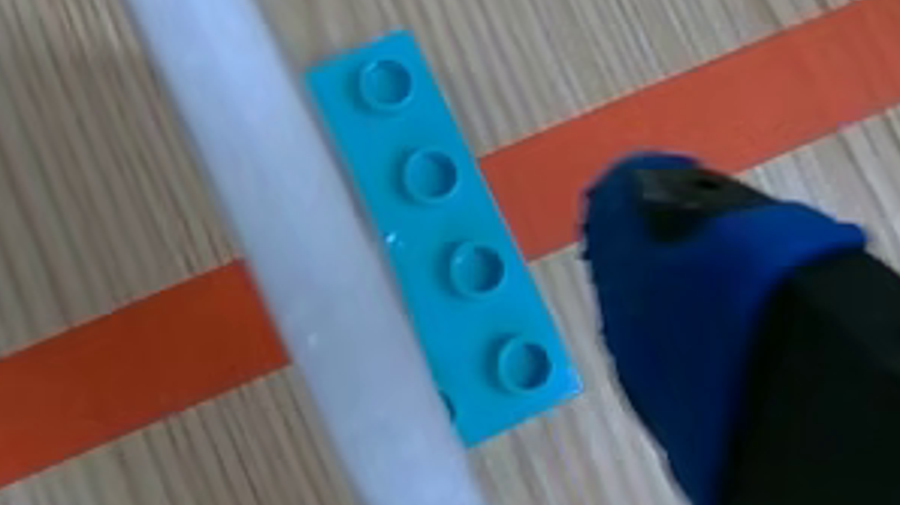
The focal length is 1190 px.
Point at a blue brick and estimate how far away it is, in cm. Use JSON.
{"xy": [445, 264], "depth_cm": 19.9}
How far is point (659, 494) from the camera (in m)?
0.202
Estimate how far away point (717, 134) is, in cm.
21.2
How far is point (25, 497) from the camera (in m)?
0.202
